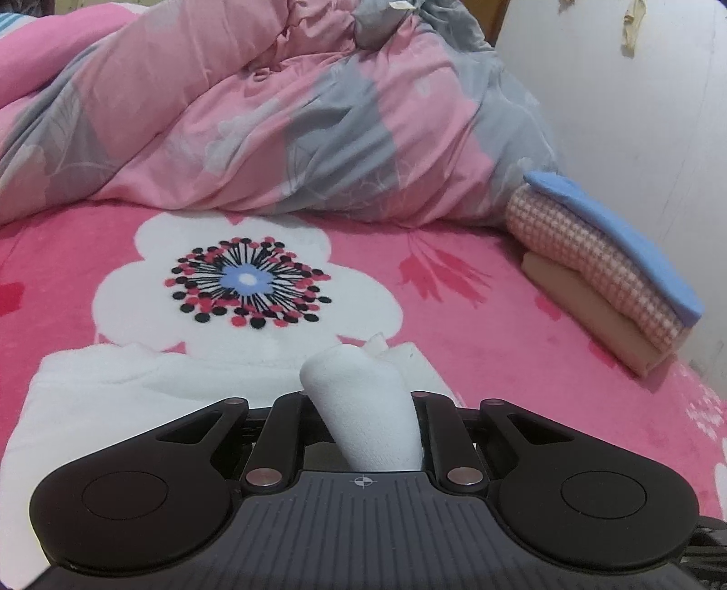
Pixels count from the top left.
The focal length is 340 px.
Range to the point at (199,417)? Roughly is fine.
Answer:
8 cm.
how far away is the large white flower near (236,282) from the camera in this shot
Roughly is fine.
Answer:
25 cm.
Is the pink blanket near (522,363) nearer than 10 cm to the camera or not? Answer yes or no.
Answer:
No.
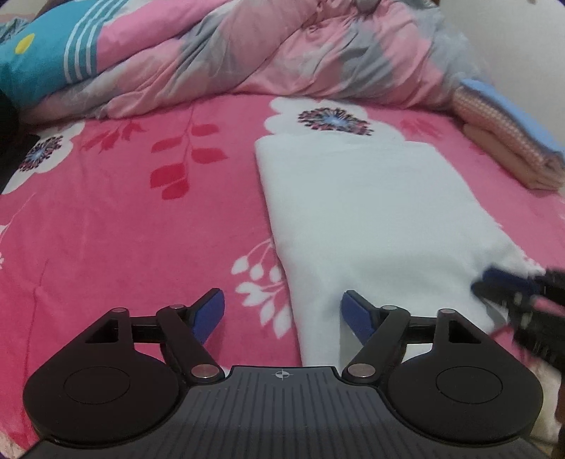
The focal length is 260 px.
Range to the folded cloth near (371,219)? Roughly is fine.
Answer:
21 cm.
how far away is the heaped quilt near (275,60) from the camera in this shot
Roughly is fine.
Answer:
47 cm.
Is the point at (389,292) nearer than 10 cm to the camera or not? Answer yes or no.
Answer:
No.
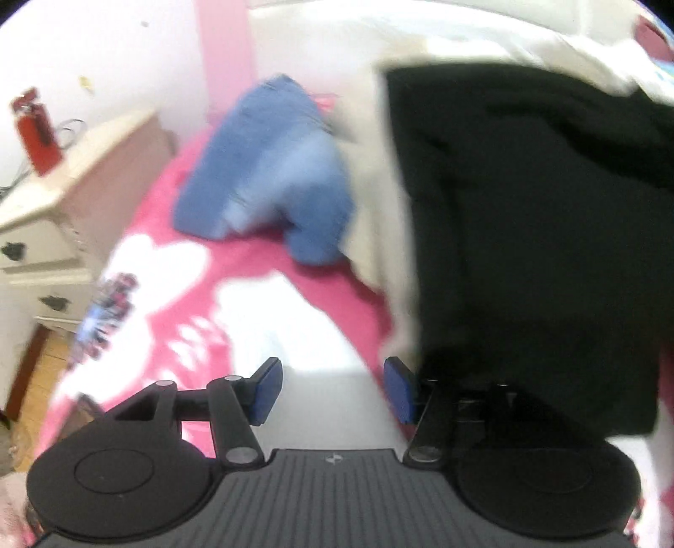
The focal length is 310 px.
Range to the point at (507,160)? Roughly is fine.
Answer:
9 cm.
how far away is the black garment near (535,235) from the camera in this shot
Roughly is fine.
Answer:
10 cm.
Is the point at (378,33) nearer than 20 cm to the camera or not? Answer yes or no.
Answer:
No.
